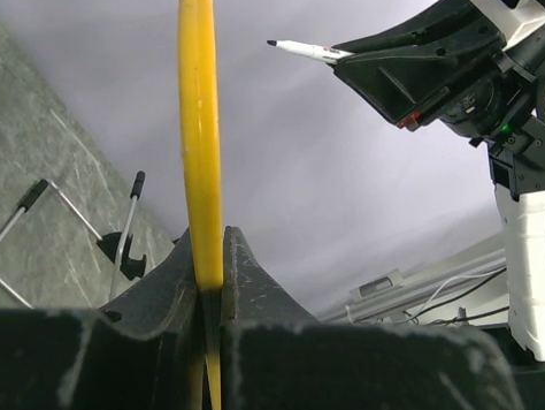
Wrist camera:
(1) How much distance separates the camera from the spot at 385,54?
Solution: approx. 331 millimetres
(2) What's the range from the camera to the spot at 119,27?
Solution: approx. 591 millimetres
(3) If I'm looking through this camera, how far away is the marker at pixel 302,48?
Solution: approx. 307 millimetres
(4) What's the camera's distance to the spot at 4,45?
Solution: approx. 531 millimetres
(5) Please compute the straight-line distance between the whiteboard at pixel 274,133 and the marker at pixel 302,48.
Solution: approx. 398 millimetres
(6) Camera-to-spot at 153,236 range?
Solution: approx. 694 millimetres
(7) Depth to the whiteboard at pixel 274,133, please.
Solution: approx. 705 millimetres
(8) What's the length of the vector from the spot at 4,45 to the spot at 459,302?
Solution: approx. 840 millimetres
